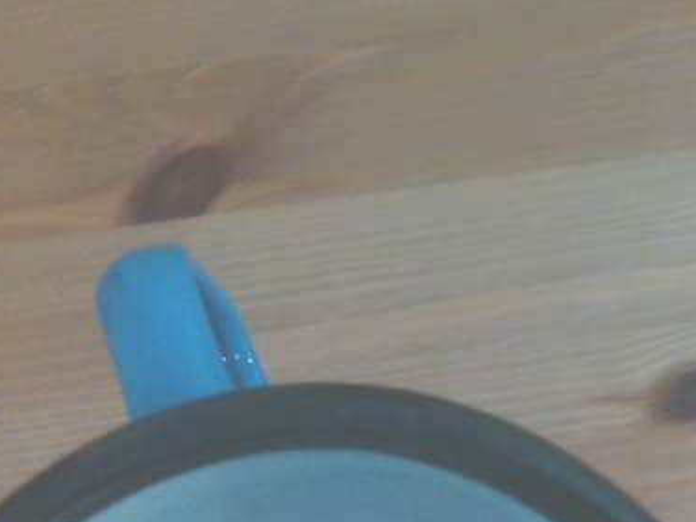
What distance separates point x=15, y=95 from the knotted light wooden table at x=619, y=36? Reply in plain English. The knotted light wooden table at x=619, y=36 lies at a distance from point x=15, y=95 of about 17.8 centimetres.
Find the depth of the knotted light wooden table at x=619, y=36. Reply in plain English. The distance from the camera to the knotted light wooden table at x=619, y=36 is 31.0 centimetres.
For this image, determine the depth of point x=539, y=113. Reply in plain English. Point x=539, y=113 appears at a camera distance of 30.9 centimetres.
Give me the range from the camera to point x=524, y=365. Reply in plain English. From where the picture was taken, point x=524, y=365 is about 29.8 centimetres away.
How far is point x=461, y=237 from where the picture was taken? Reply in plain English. Point x=461, y=237 appears at a camera distance of 30.8 centimetres.
